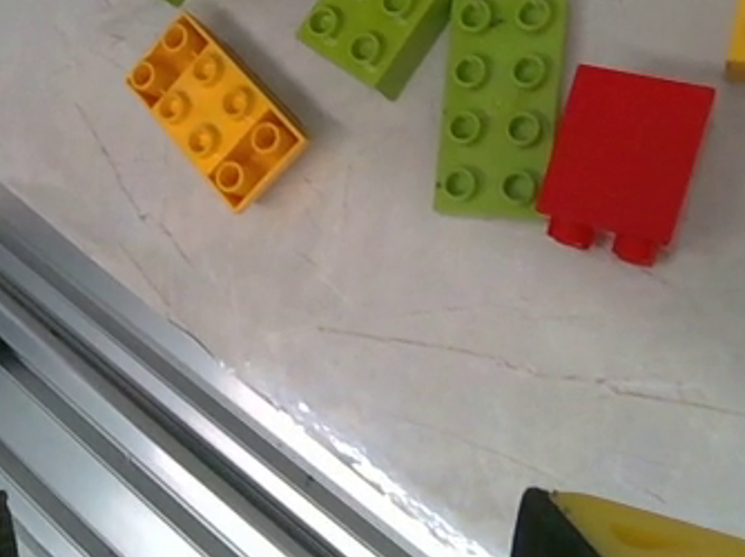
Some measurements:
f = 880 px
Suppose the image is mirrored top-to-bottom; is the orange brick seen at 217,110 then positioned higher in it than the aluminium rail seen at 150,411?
no

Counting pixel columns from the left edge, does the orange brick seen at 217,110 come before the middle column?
yes

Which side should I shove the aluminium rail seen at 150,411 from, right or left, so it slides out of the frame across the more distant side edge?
left

